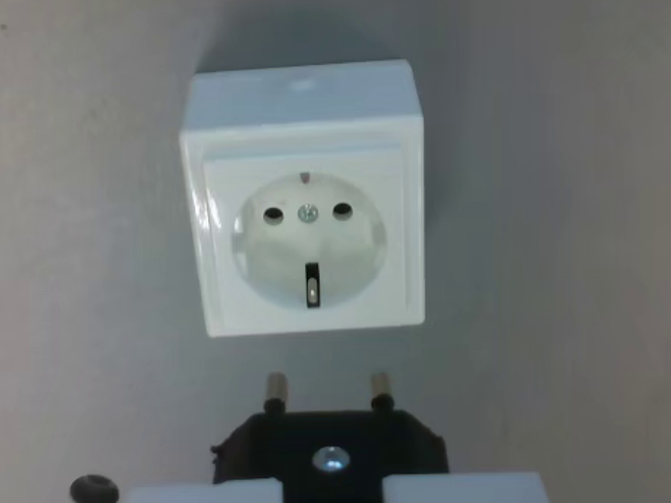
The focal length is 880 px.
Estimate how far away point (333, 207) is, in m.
0.242
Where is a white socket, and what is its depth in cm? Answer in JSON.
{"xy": [302, 158], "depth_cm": 21.5}
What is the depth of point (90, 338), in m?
0.298
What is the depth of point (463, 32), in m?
0.247
